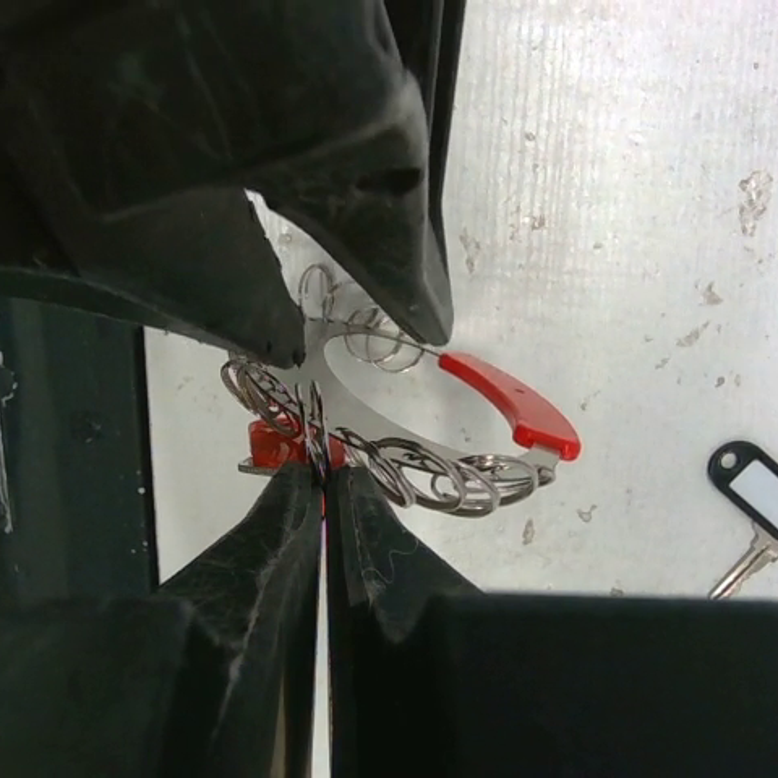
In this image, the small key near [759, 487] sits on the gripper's right.
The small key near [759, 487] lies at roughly twenty-seven centimetres from the camera.
